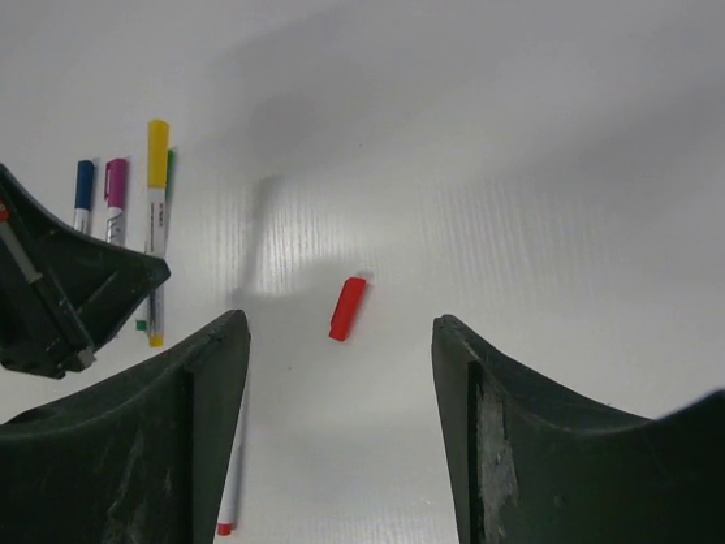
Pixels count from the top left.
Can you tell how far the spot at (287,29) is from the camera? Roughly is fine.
It's 39 cm away.
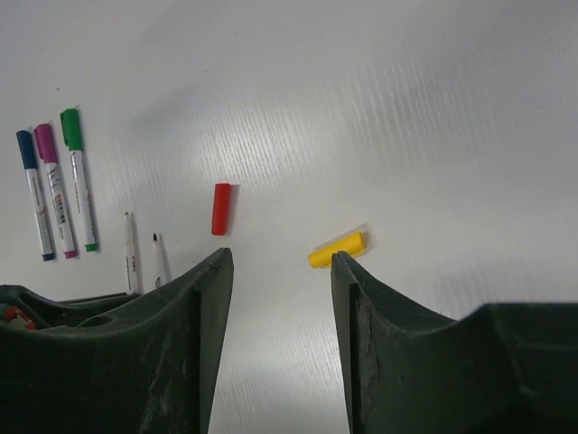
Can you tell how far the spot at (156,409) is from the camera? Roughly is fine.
It's 7 cm away.
